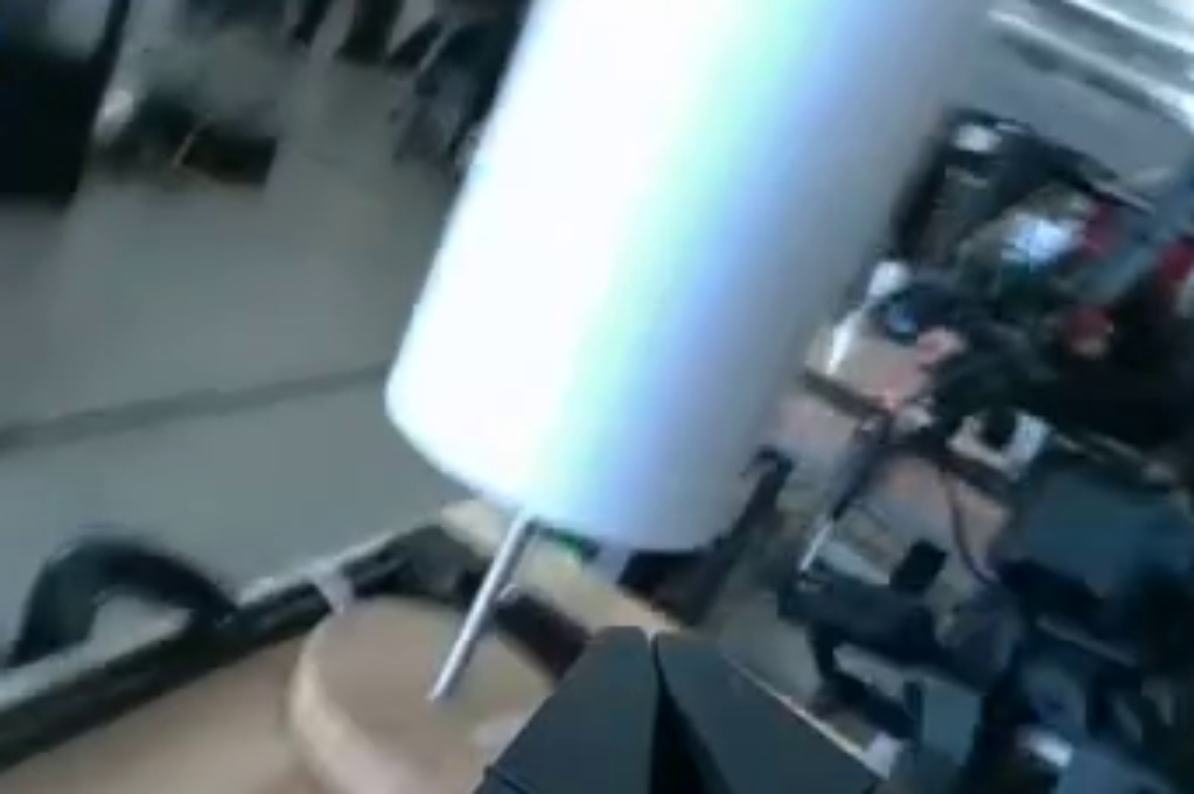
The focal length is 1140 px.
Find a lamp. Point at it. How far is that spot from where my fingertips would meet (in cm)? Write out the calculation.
Where the fingertips would meet: at (666, 695), depth ≈ 11.0 cm
Lamp: at (758, 15), depth ≈ 37.2 cm
Ahead = object depth - fingertip depth = 37.2 - 11.0 = 26.2 cm
Right of the fingertips ≈ 5.5 cm
Down from the fingertips ≈ -17.8 cm
Distance = √(ahead² + right² + down²) = √(26.2² + 5.5² + (-17.8)²) = 32.1 cm
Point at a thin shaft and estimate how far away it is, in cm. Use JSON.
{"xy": [456, 666], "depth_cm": 53.7}
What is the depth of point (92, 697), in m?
0.468
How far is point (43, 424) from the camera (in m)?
2.299
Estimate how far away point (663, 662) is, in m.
0.098
